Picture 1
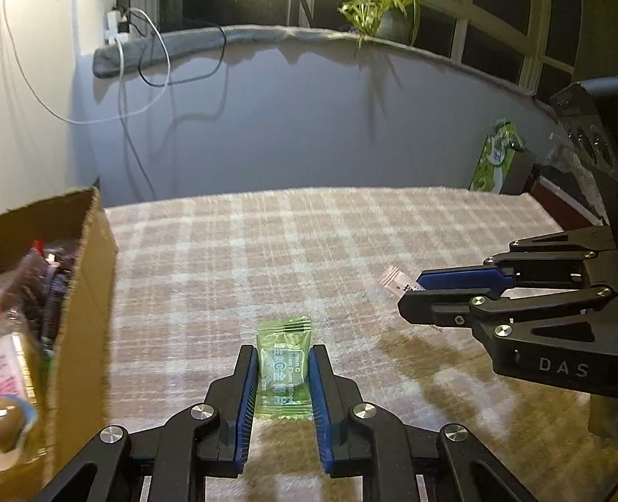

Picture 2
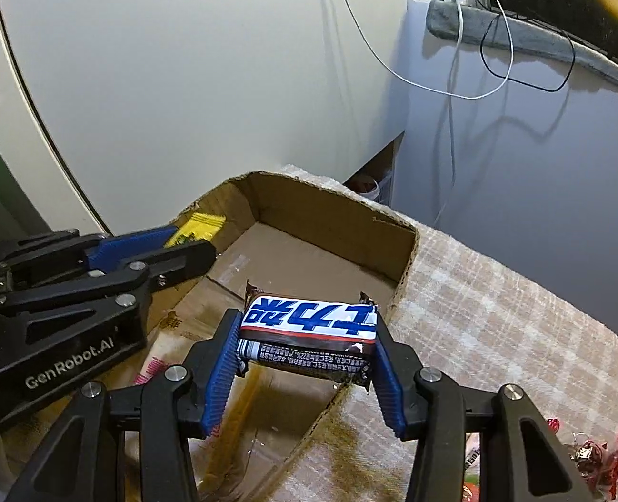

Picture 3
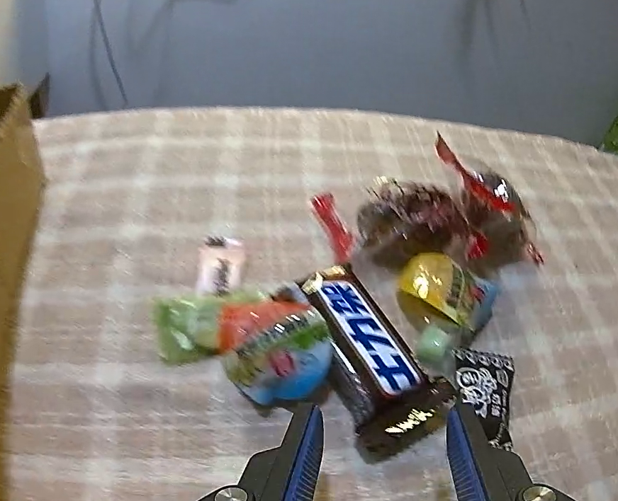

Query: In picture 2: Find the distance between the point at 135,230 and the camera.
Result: About 252 mm.
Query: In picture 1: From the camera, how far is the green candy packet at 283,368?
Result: About 119 mm.
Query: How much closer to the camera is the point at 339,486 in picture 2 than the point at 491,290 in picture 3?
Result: 51 mm.
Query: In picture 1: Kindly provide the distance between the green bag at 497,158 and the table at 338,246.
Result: About 822 mm.
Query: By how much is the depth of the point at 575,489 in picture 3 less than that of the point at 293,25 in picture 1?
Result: 607 mm.
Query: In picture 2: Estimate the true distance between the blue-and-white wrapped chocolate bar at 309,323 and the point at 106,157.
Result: About 221 mm.
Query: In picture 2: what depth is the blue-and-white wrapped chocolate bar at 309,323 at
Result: About 101 mm.
